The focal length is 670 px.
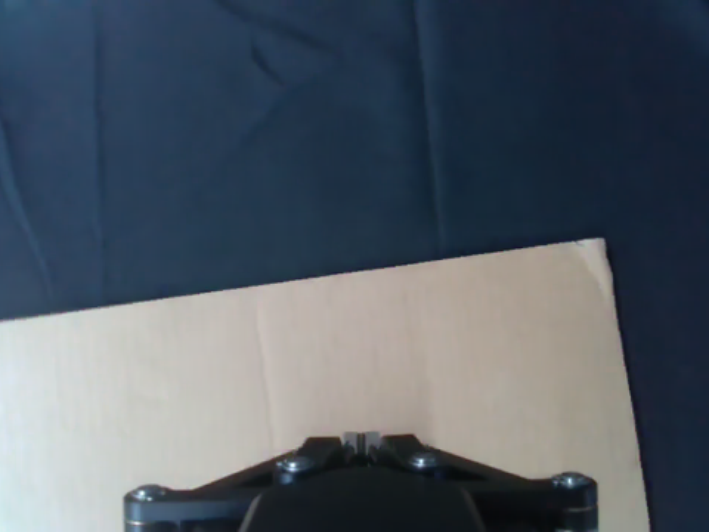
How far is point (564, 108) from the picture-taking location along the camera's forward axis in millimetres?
425

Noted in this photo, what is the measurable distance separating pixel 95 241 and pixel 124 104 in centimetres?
8.6

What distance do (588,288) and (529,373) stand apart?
0.214ft

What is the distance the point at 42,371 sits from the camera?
40.4 cm

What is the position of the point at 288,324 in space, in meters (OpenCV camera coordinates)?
(-0.040, 0.036, 0.411)

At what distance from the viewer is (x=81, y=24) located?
41.5 centimetres

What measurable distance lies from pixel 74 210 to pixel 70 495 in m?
0.169

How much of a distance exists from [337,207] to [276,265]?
0.052 metres

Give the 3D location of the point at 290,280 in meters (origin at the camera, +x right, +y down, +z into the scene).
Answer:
(-0.040, 0.009, 0.414)

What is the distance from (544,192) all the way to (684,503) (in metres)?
0.215

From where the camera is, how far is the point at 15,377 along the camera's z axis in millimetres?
403

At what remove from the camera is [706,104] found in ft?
1.405

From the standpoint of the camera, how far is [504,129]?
1.387 ft

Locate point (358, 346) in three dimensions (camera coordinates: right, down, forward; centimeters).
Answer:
(0.2, 5.0, 41.2)

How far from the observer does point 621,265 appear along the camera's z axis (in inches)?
16.63

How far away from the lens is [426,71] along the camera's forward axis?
1.385 feet

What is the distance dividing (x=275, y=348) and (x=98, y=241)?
0.125 meters

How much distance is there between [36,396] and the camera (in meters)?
0.404
